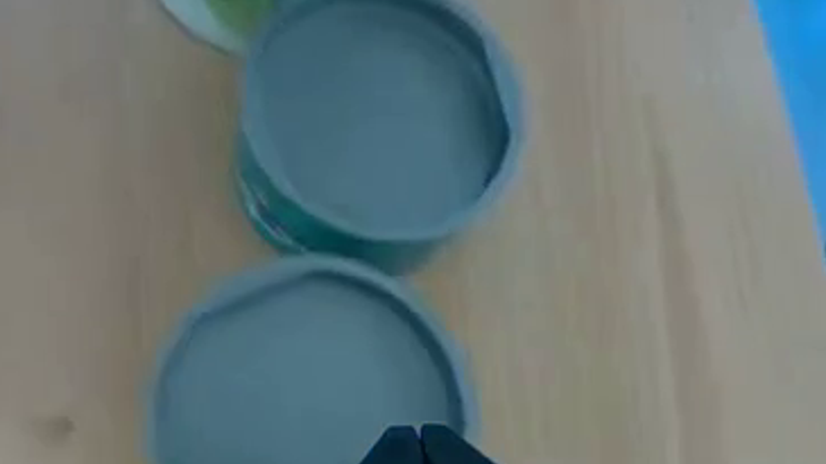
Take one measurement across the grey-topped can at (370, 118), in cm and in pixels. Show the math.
Actual size: about 6.3 cm
Edges: (242, 93), (519, 147)
Size in pixels = sqrt((519 - 242)^2 + (147 - 93)^2) = 282 px
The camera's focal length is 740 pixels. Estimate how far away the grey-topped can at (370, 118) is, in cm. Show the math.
Distance from the camera = focal length * actual size / size in pixels = 740 * 6.3 / 282 = 16.5 cm
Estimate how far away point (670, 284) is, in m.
0.200
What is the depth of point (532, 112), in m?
0.204
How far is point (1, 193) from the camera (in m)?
0.316
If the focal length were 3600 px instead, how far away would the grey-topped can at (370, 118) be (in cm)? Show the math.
Distance from the camera = focal length * actual size / size in pixels = 3600 * 6.3 / 282 = 80.4 cm
